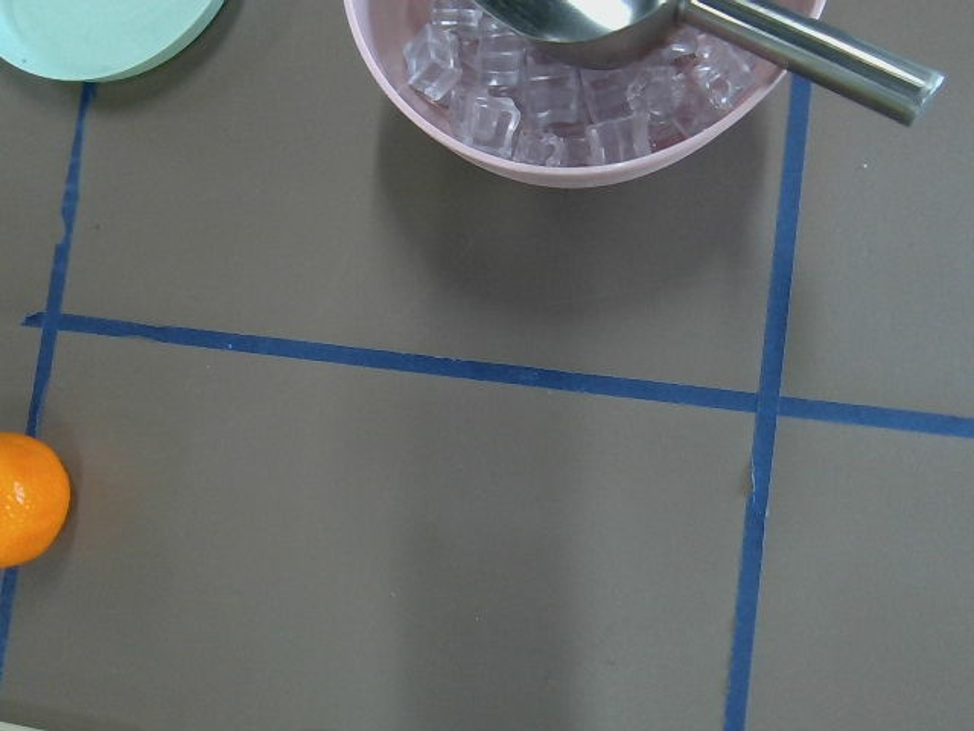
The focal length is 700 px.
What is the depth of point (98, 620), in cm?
39.3
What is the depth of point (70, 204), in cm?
41.3
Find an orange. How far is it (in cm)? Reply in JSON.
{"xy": [35, 491], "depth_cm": 36.8}
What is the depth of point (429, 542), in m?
0.371
